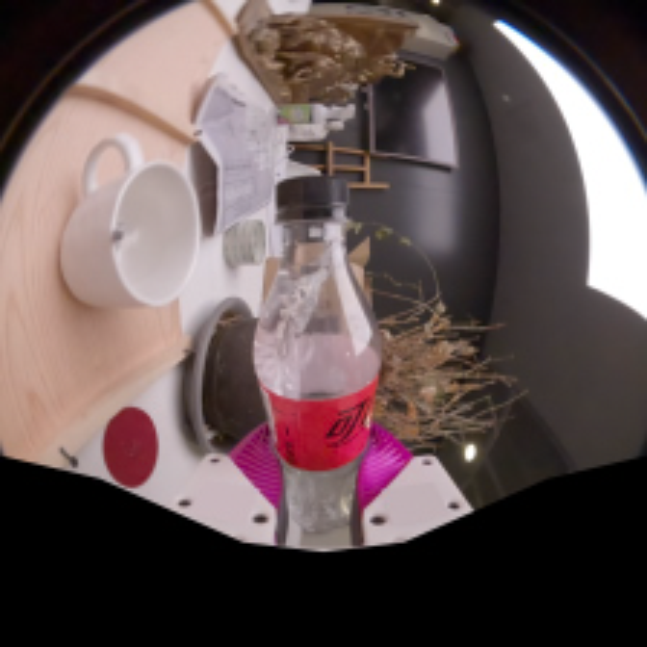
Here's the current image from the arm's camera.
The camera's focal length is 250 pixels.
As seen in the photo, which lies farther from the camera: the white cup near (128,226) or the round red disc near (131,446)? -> the round red disc
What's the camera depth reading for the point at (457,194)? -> 2.06 m
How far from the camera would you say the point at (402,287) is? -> 2.45 m
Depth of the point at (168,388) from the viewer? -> 0.25 m
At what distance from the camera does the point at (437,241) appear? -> 2.25 m
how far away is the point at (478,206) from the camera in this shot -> 2.09 m
